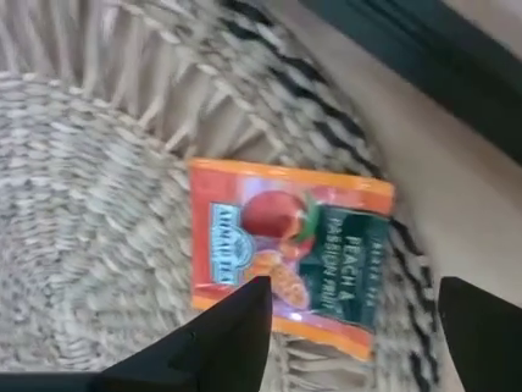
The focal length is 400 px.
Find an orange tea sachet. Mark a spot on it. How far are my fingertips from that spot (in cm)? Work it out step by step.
Where the fingertips would meet: at (358, 290), depth: about 10.9 cm
Orange tea sachet: at (290, 224), depth: about 13.4 cm
Forward = object depth - fingertip depth = 13.4 - 10.9 = 2.5 cm
Right of the fingertips: about -2.0 cm
Down from the fingertips: about -1.8 cm
Straight-line distance = sqrt(forward^2 + right^2 + down^2) = sqrt(2.5^2 + (-2.0)^2 + (-1.8)^2) = 3.7 cm
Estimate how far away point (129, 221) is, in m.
0.168
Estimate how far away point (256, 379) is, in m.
0.091
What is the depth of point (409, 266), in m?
0.135
